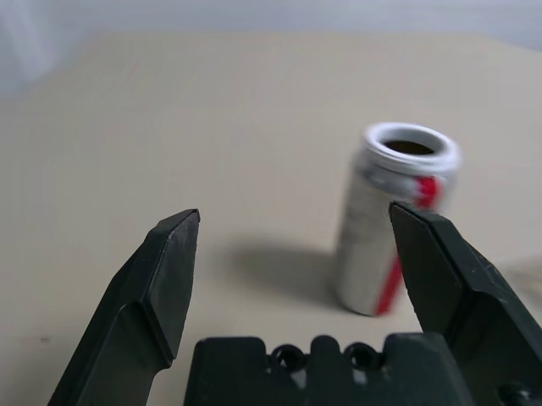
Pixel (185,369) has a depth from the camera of 0.17 m.
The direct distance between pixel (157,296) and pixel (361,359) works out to 0.05 m.
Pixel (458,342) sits 0.09 m from the camera.
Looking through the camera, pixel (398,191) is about 0.15 m away.
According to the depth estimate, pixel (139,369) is 0.08 m from the camera.
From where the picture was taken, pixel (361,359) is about 0.06 m away.
